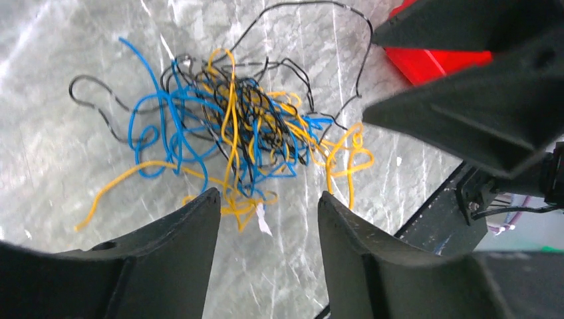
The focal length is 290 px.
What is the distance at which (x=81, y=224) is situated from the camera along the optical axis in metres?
0.175

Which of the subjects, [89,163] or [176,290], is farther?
[89,163]

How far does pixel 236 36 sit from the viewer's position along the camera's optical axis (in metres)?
0.217

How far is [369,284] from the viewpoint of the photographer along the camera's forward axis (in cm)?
6.4

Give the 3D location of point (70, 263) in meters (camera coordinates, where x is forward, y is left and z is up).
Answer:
(0.043, 0.032, -0.015)

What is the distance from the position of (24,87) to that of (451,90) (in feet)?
0.726

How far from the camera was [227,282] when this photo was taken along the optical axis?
22.8 cm

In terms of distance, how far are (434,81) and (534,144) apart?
0.168ft

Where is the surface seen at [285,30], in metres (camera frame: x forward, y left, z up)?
(0.239, -0.004, 0.110)

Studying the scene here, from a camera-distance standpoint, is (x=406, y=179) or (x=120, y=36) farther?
(x=406, y=179)

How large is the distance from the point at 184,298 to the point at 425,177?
1.102 ft

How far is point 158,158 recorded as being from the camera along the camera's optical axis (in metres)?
0.195

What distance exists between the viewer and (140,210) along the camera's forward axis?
0.192 m

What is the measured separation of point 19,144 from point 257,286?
0.622 feet

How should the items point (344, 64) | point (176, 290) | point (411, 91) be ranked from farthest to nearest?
point (344, 64) > point (411, 91) > point (176, 290)

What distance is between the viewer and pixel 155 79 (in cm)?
19.1

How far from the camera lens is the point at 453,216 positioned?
38.7cm
